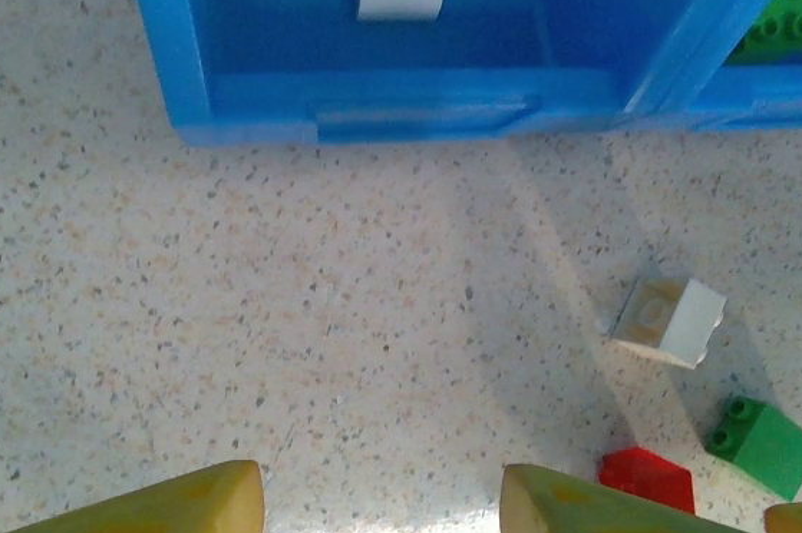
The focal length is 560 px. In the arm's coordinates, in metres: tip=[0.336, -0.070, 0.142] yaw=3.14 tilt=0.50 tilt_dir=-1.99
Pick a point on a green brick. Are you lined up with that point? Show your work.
Green brick: pixel (756, 439)
Where the gripper would land: (310, 370)
Offset right in the picture ~ 0.193 m
Offset up in the picture ~ -0.035 m
Picture right, in the arm's axes = (cos(yaw), sin(yaw)) = (cos(3.14), sin(3.14)) = (-1.000, 0.002)
Picture up, in the arm's axes = (-sin(yaw), cos(yaw)) = (-0.002, -1.000)
Move = offset right * picture right + offset up * picture up = 0.193 * (-1.000, 0.002) + (-0.035) * (-0.002, -1.000) = (-0.193, 0.035) m
New position = tip + move = (0.336, -0.070) + (-0.193, 0.035) = (0.143, -0.035) m
Distance to move = sqrt((-0.193)**2 + 0.035**2) = 0.196 m
Lined up (within 0.02 m)? 0.196 >= 0.02, so no
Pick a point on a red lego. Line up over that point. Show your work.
Red lego: pixel (636, 472)
Where the gripper would land: (310, 370)
Offset right in the picture ~ 0.132 m
Offset up in the picture ~ -0.044 m
Picture right, in the arm's axes = (cos(yaw), sin(yaw)) = (cos(3.14), sin(3.14)) = (-1.000, 0.002)
Picture up, in the arm's axes = (-sin(yaw), cos(yaw)) = (-0.002, -1.000)
Move = offset right * picture right + offset up * picture up = 0.132 * (-1.000, 0.002) + (-0.044) * (-0.002, -1.000) = (-0.132, 0.044) m
New position = tip + move = (0.336, -0.070) + (-0.132, 0.044) = (0.204, -0.026) m
Distance to move = sqrt((-0.132)**2 + 0.044**2) = 0.139 m
Lined up before the move (within 0.02 m)? 0.139 >= 0.02, so no
